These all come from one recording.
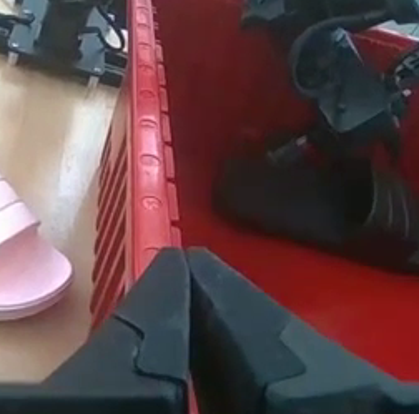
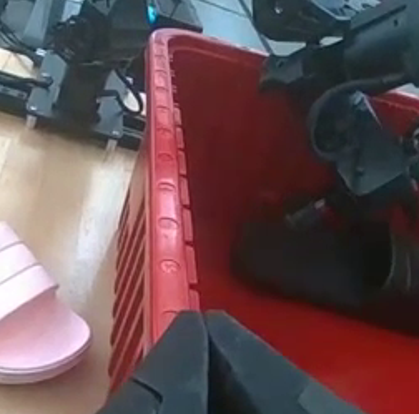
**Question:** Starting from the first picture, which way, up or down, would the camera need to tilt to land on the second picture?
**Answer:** Up.

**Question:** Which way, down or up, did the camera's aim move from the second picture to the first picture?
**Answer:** Down.

